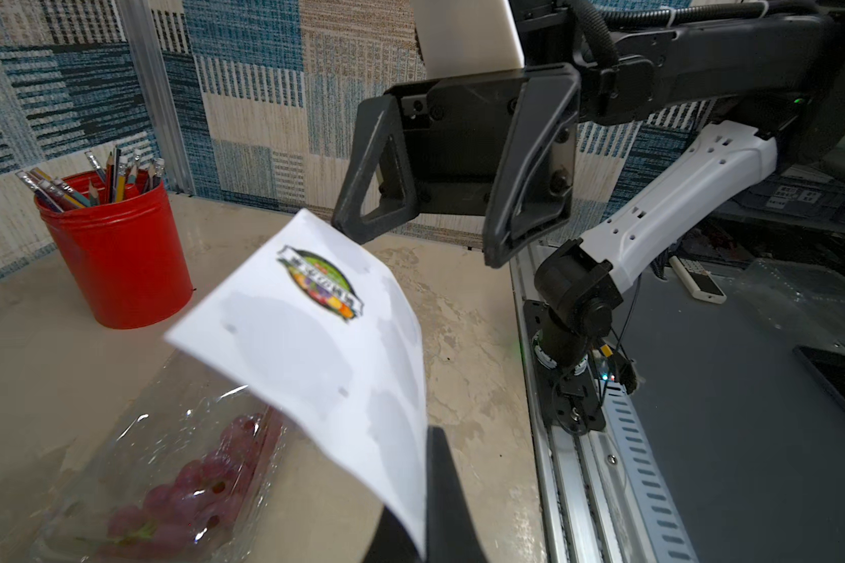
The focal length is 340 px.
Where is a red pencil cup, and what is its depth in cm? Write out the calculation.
Position in the image: (117, 242)
Opposite edges: (102, 204), (137, 327)
Apparent size = √((137 − 102)² + (327 − 204)²) = 128 px
Real size ≈ 15.1 cm
Distance from the camera = focal length × real size ÷ apparent size = 340 × 15.1 ÷ 128 = 40.1 cm
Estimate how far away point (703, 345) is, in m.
0.520
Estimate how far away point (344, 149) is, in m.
0.683
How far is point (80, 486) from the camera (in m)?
0.283
